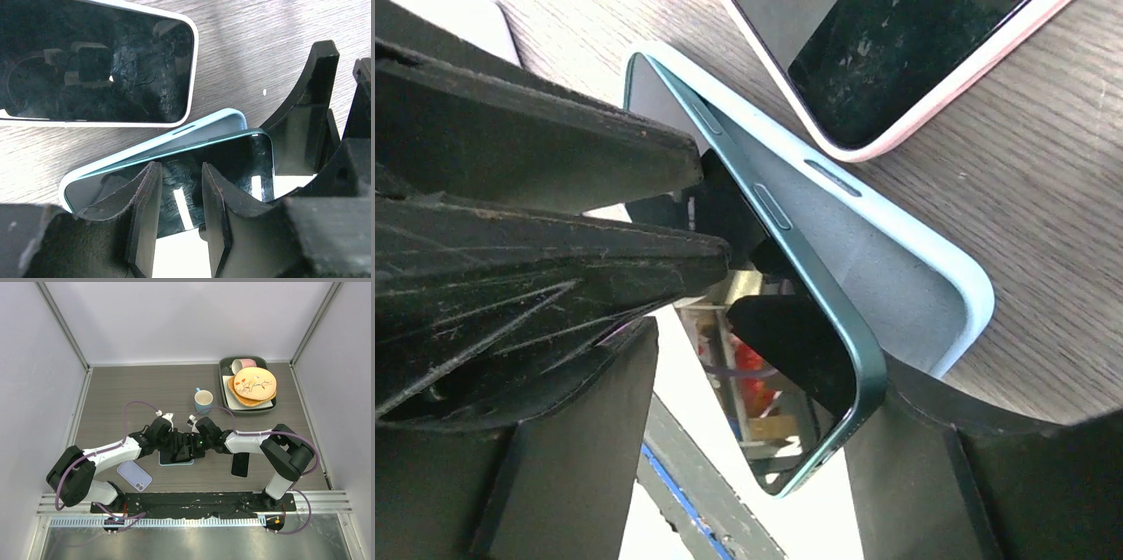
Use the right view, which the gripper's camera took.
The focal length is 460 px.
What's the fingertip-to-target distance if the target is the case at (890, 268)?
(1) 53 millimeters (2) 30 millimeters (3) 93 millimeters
1
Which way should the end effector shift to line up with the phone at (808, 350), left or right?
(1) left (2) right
2
